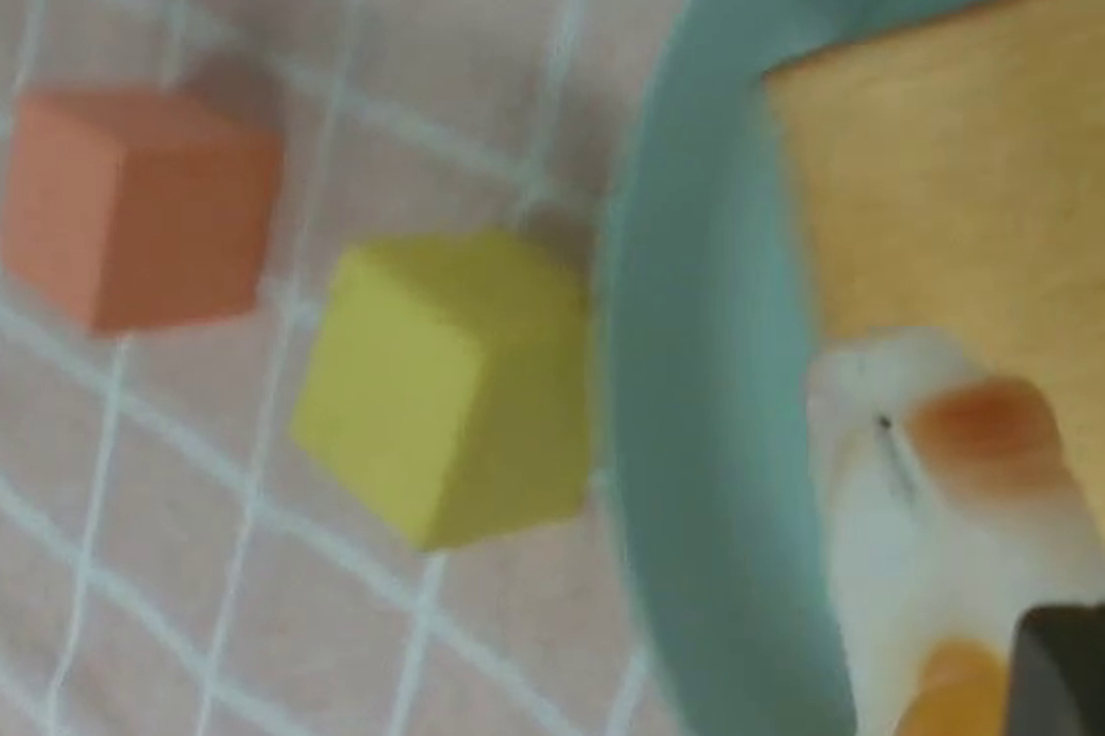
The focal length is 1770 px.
3 cm wide hole, the orange cube at 141,174 pass or not
(Y/N) Answer: N
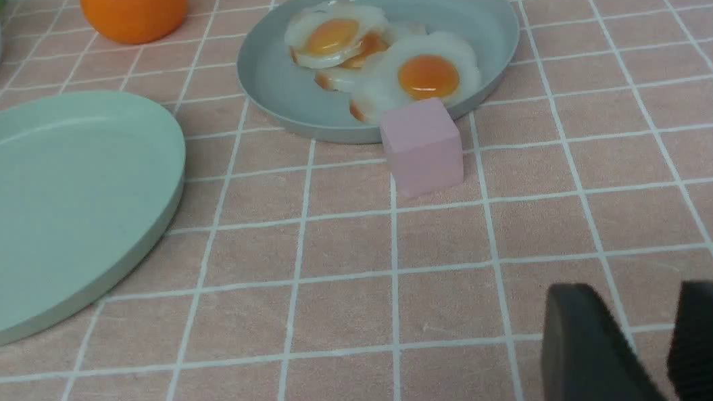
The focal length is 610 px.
5.3 cm wide hole, the pink cube at 420,131 pass or not
(Y/N) Answer: Y
